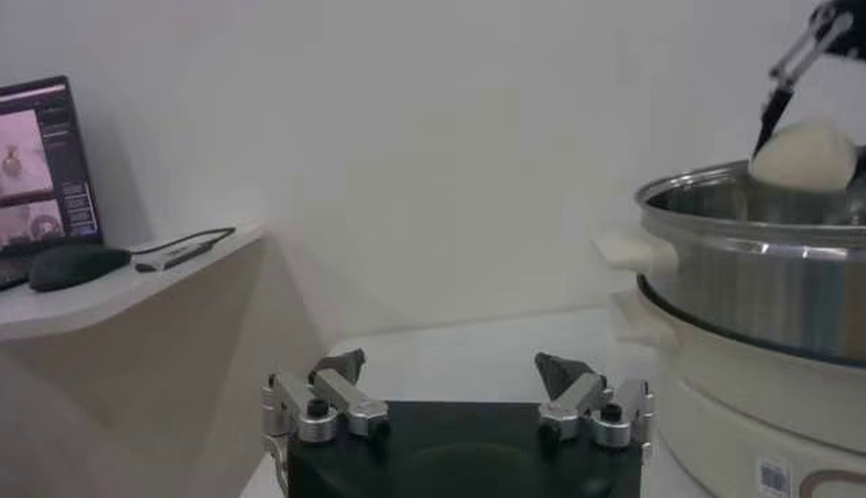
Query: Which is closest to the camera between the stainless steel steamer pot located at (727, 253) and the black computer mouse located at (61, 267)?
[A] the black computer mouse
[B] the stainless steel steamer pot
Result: B
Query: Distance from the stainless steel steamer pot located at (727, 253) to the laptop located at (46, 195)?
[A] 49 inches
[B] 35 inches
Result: B
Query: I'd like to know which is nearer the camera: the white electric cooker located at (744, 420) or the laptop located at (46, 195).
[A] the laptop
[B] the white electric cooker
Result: B
